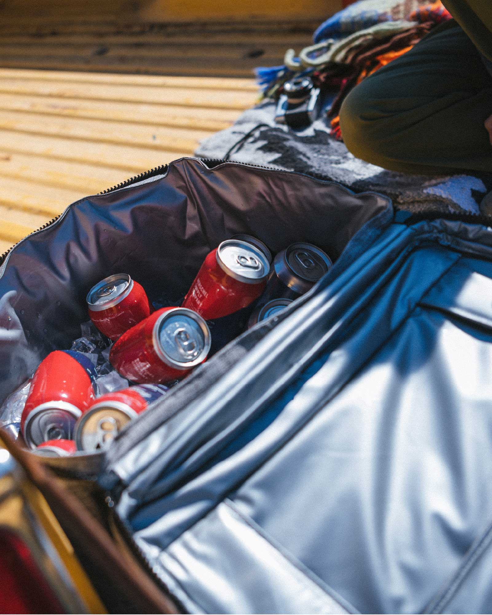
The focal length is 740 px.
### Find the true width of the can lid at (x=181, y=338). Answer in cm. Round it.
5cm

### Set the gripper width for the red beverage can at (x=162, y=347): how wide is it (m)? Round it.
0.06m

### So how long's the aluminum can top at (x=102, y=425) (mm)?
52mm

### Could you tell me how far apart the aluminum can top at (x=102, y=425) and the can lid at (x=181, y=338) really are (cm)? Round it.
12cm

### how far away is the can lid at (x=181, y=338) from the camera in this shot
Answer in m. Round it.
0.67m

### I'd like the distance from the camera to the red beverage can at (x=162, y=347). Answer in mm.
658mm

